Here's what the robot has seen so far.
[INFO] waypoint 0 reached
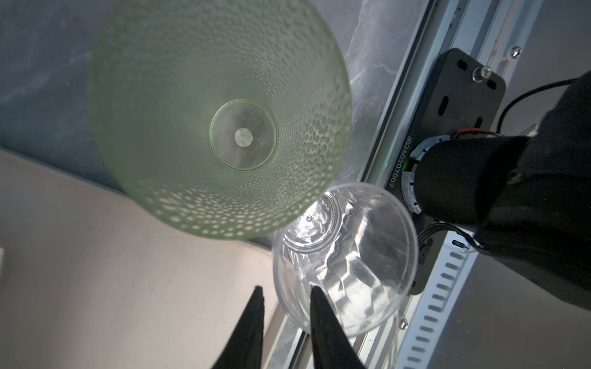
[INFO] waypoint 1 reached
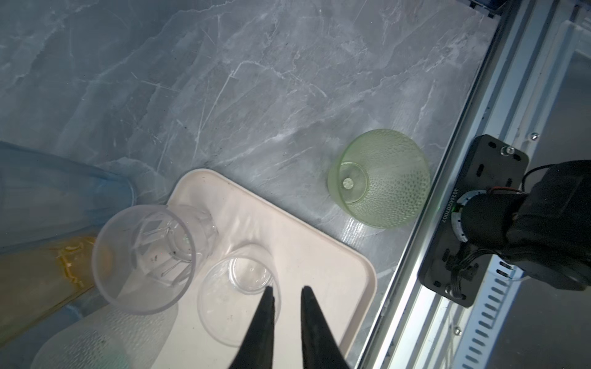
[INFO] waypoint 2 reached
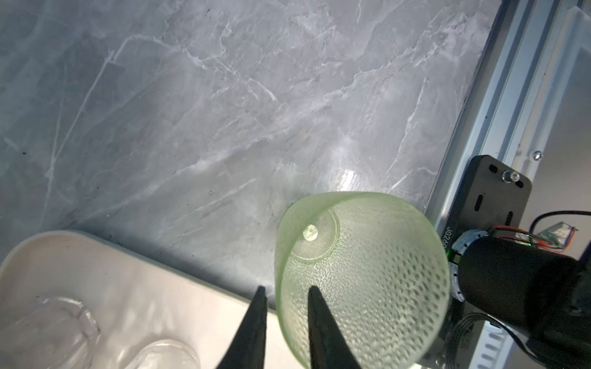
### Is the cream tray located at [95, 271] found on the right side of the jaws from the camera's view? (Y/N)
N

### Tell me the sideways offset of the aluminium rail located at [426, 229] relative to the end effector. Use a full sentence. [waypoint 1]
Relative to the jaws, the side-to-side position of the aluminium rail located at [426, 229] is 18.3 centimetres to the right.

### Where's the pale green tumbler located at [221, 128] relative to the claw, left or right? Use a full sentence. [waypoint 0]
To reach the pale green tumbler located at [221, 128], the hand has to go left.

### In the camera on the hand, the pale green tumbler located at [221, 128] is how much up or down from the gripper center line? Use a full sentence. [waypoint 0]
The TCP, moving up or down in the tool frame to center on the pale green tumbler located at [221, 128], needs to go 5.2 centimetres up.

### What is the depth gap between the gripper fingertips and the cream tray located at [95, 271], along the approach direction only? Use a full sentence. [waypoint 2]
In the gripper's forward direction, the gap from the tips to the cream tray located at [95, 271] measures 5.0 centimetres.

